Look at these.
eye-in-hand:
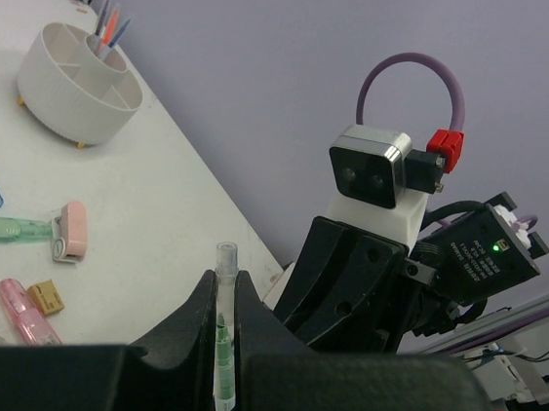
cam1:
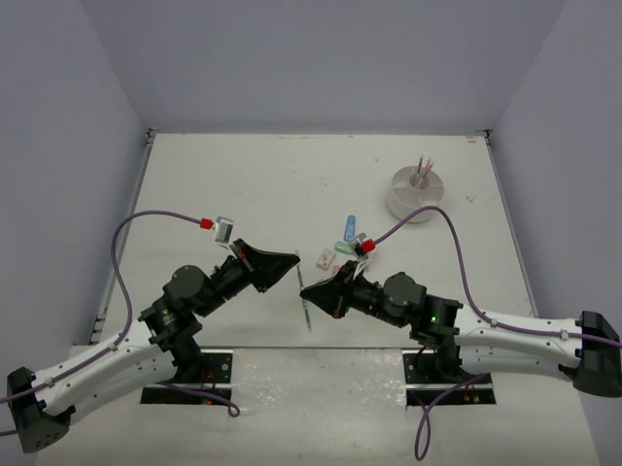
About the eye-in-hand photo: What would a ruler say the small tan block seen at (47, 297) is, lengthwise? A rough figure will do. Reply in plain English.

The span of the small tan block seen at (47, 297) along its longest direction is 34 mm.

